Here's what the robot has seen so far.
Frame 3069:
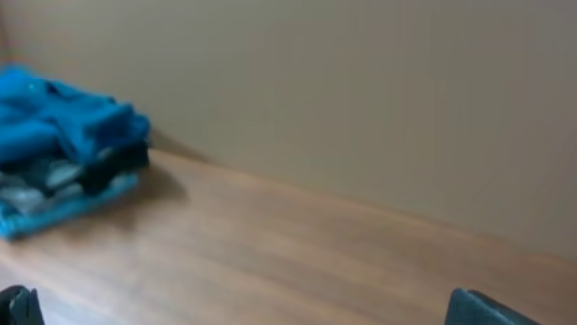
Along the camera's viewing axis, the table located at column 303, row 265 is 59.5cm out.
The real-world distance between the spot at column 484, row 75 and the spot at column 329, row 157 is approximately 25.2cm.
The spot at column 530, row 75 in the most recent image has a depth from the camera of 55.3cm.
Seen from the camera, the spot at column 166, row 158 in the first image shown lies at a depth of 85.0cm.
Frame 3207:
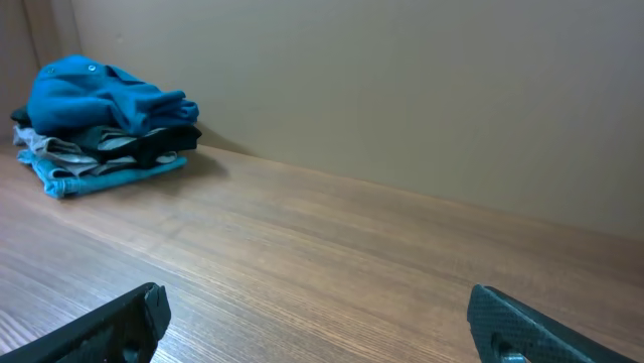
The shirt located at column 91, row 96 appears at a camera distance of 55.5cm.
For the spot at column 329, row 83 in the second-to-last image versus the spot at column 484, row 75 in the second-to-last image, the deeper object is the spot at column 329, row 83 in the second-to-last image.
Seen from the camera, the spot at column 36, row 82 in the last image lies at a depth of 54.3cm.
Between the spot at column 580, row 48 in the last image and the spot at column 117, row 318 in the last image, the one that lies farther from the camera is the spot at column 580, row 48 in the last image.
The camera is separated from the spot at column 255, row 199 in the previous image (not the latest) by 73.2cm.
